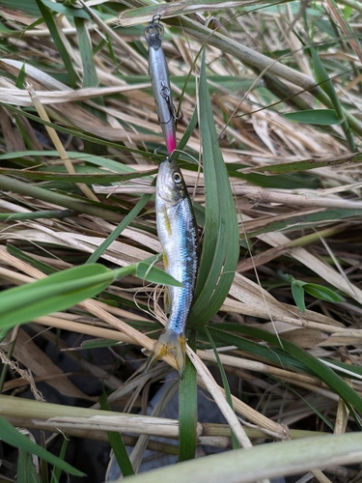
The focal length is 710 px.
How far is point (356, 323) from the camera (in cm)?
51.0
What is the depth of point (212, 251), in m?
0.401
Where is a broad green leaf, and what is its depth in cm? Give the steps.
Pixel: (214, 221)
Opposite edges: (203, 53), (207, 322)
Size in pixels = sqrt((207 - 203)^2 + (322 - 53)^2) = 269 px
Real size ≈ 15.0 cm
Distance = focal length * real size / size in pixels = 710 * 15.0 / 269 = 39.6 cm
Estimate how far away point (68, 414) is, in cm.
37.5
